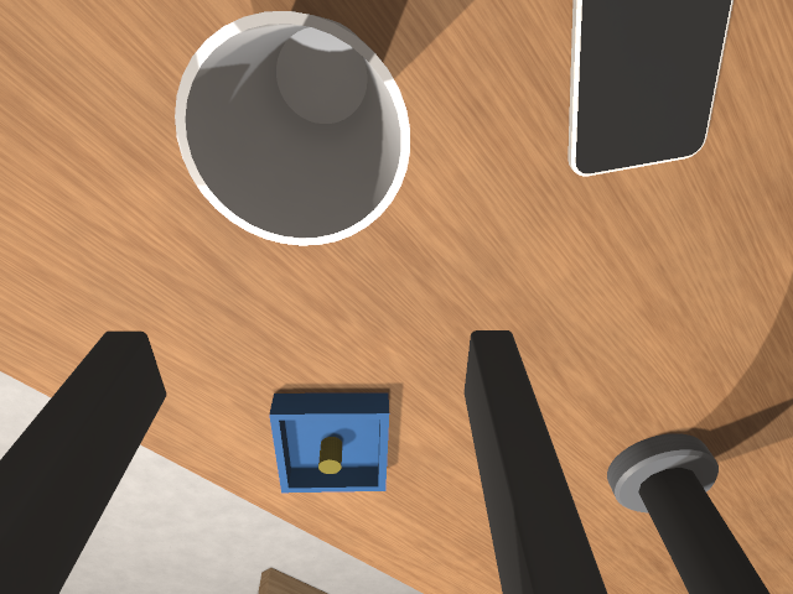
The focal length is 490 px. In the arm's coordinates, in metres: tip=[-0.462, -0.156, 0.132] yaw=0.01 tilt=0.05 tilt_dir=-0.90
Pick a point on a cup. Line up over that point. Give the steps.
Cup: pixel (293, 128)
Where the gripper would land: (331, 235)
Error right in the picture: about -0.024 m
Error up in the picture: about 0.013 m
Picture right, in the arm's axes = (cos(yaw), sin(yaw)) = (cos(0.01), sin(0.01)) = (1.000, 0.010)
Picture up, in the arm's axes = (-sin(yaw), cos(yaw)) = (-0.010, 1.000)
Move = error right * picture right + error up * picture up = -0.024 * (1.000, 0.010) + 0.013 * (-0.010, 1.000) = (-0.024, 0.013) m
Target = tip + move = (-0.462, -0.156) + (-0.024, 0.013) = (-0.486, -0.143) m
Length of the move = sqrt((-0.024)^2 + 0.013^2) = 0.027 m
Already lined up (within 0.02 m)? 0.027 >= 0.02, so no
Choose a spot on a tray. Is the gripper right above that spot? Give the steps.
Tray: pixel (309, 436)
Where the gripper would land: (331, 235)
Error right in the picture: about -0.041 m
Error up in the picture: about -0.237 m
Picture right, in the arm's axes = (cos(yaw), sin(yaw)) = (cos(0.01), sin(0.01)) = (1.000, 0.010)
Picture up, in the arm's axes = (-sin(yaw), cos(yaw)) = (-0.010, 1.000)
Move = error right * picture right + error up * picture up = -0.041 * (1.000, 0.010) + (-0.237) * (-0.010, 1.000) = (-0.039, -0.237) m
Target = tip + move = (-0.462, -0.156) + (-0.039, -0.237) = (-0.501, -0.393) m
Length of the move = sqrt((-0.039)^2 + (-0.237)^2) = 0.240 m
Lined up (within 0.02 m)? 0.240 >= 0.02, so no
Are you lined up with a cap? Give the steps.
Cap: pixel (330, 456)
Where the gripper would land: (331, 235)
Error right in the picture: about -0.023 m
Error up in the picture: about -0.239 m
Picture right, in the arm's axes = (cos(yaw), sin(yaw)) = (cos(0.01), sin(0.01)) = (1.000, 0.010)
Picture up, in the arm's axes = (-sin(yaw), cos(yaw)) = (-0.010, 1.000)
Move = error right * picture right + error up * picture up = -0.023 * (1.000, 0.010) + (-0.239) * (-0.010, 1.000) = (-0.021, -0.239) m
Target = tip + move = (-0.462, -0.156) + (-0.021, -0.239) = (-0.483, -0.395) m
Length of the move = sqrt((-0.021)^2 + (-0.239)^2) = 0.240 m
Lined up (within 0.02 m)? 0.240 >= 0.02, so no
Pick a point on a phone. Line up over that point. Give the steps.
Phone: pixel (642, 81)
Where the gripper would land: (331, 235)
Error right in the picture: about 0.151 m
Error up in the picture: about 0.031 m
Picture right, in the arm's axes = (cos(yaw), sin(yaw)) = (cos(0.01), sin(0.01)) = (1.000, 0.010)
Picture up, in the arm's axes = (-sin(yaw), cos(yaw)) = (-0.010, 1.000)
Move = error right * picture right + error up * picture up = 0.151 * (1.000, 0.010) + 0.031 * (-0.010, 1.000) = (0.151, 0.033) m
Target = tip + move = (-0.462, -0.156) + (0.151, 0.033) = (-0.311, -0.123) m
Length of the move = sqrt(0.151^2 + 0.033^2) = 0.155 m
Already lined up (within 0.02 m)? 0.155 >= 0.02, so no
